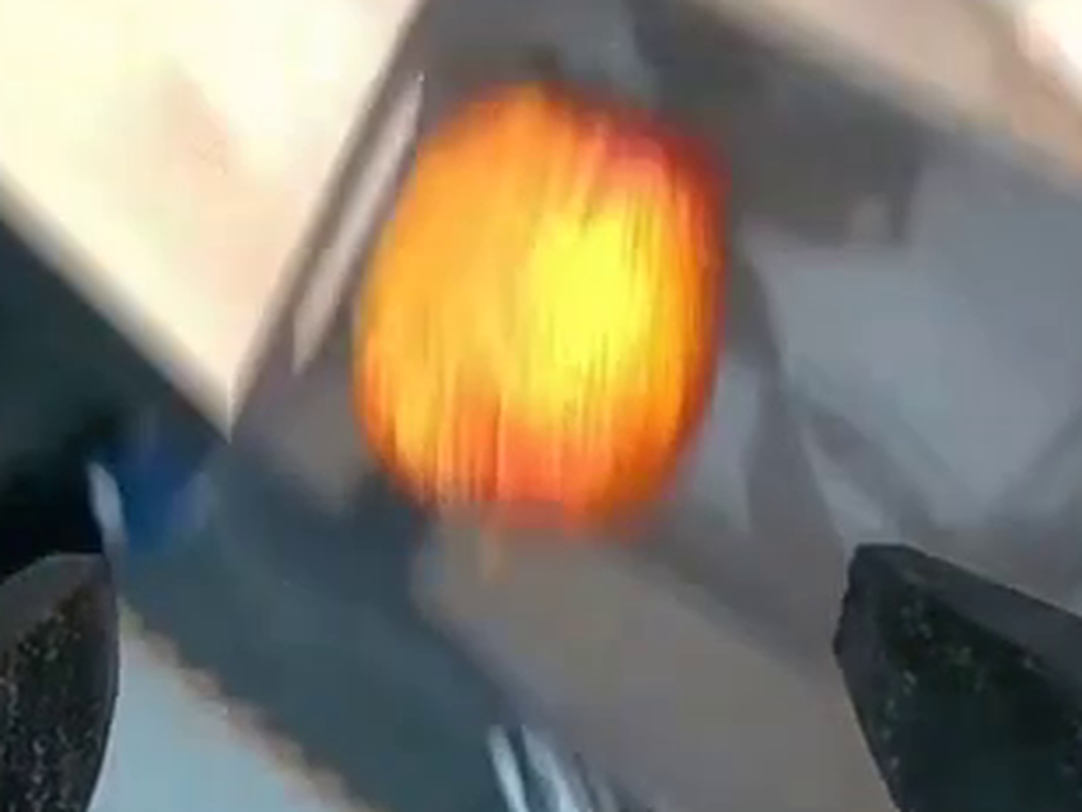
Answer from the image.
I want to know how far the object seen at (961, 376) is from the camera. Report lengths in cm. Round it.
26
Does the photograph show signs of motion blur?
Yes, much of the photograph is visibly blurred.
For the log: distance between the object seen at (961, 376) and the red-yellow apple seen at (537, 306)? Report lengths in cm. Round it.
11
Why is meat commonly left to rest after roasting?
Resting allows the juices to settle, so that less liquid is lost when the meat is carved.
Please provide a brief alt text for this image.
Blurred red-yellow apple beyond open gripper jaws
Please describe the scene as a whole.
A rounded, red, orange and yellow object resembling an apple appears near the centre of a blurred view. Two dark gripper fingers are visible at the lower left and lower right, with nothing held between them. The surroundings are mostly grey, with a bright cream-coloured surface at the upper left.
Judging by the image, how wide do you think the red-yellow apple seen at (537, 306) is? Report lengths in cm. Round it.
7
